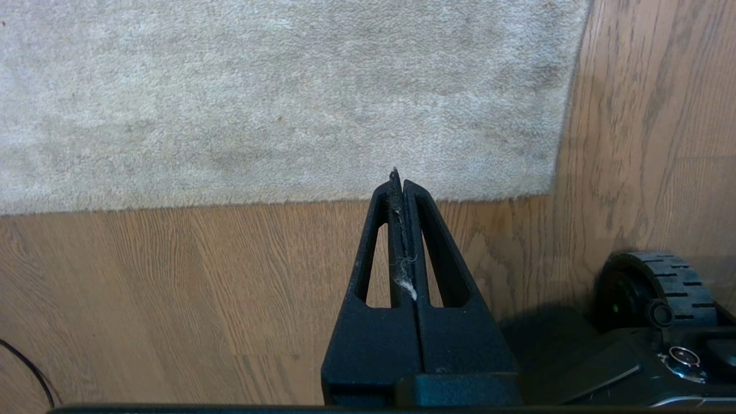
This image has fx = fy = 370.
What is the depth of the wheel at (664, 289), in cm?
45.8
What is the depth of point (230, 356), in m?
0.634
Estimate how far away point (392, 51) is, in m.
0.413
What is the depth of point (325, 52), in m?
0.416
